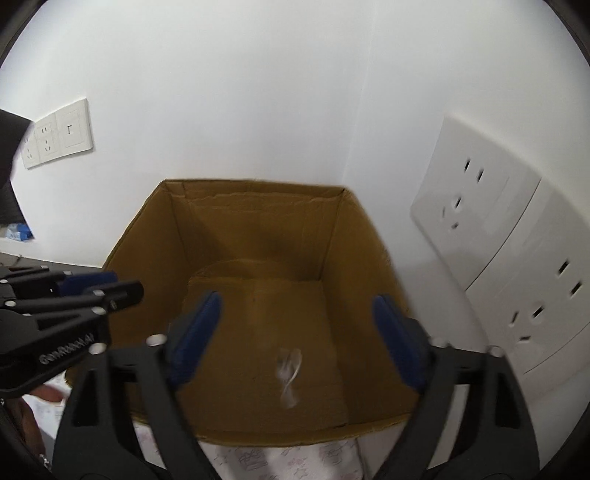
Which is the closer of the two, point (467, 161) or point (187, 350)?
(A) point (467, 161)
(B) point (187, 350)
(B) point (187, 350)
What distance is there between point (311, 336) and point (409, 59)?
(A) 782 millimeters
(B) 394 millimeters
(B) 394 millimeters
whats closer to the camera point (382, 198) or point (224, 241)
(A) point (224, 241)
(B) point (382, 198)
(B) point (382, 198)
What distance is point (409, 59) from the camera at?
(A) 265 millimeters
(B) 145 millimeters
(B) 145 millimeters
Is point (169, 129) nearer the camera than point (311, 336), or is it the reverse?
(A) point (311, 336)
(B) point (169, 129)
(B) point (169, 129)
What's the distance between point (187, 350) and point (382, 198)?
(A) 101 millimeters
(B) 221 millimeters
(B) 221 millimeters
